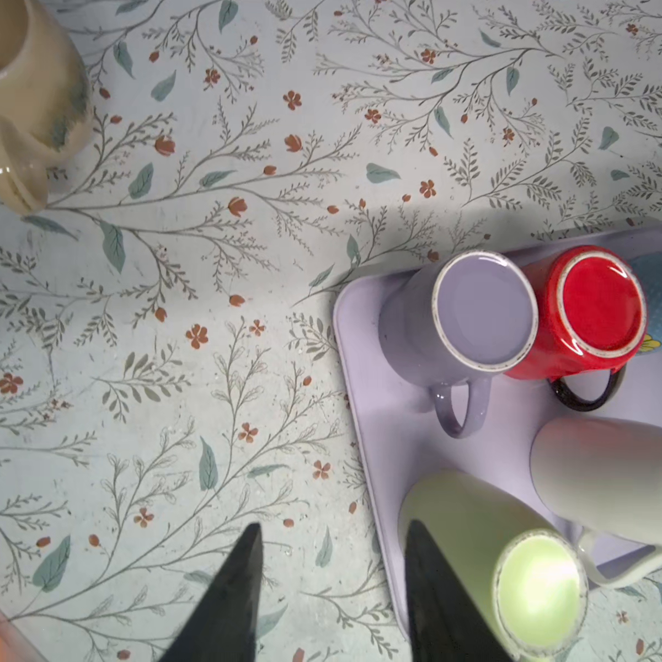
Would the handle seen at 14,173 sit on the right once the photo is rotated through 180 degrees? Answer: yes
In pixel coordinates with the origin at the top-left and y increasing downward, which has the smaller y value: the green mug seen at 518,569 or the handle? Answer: the handle
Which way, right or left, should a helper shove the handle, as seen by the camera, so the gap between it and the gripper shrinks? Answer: right
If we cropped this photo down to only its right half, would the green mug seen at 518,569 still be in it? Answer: yes
